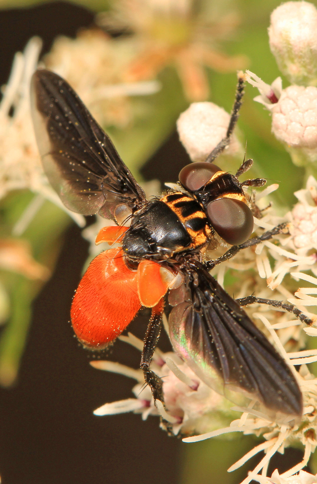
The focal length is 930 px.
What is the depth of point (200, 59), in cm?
5.1
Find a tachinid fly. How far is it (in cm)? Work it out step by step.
Location: (162, 253)
Edges: (34, 74), (283, 418)
Size in the image = sqrt((283 - 34)^2 + (418 - 74)^2) = 425 px
True size ≈ 1.6 cm
Depth = focal length * true size / size in the image = 930 * 1.6 / 425 = 3.5 cm
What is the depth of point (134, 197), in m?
0.038
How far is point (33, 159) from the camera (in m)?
0.047
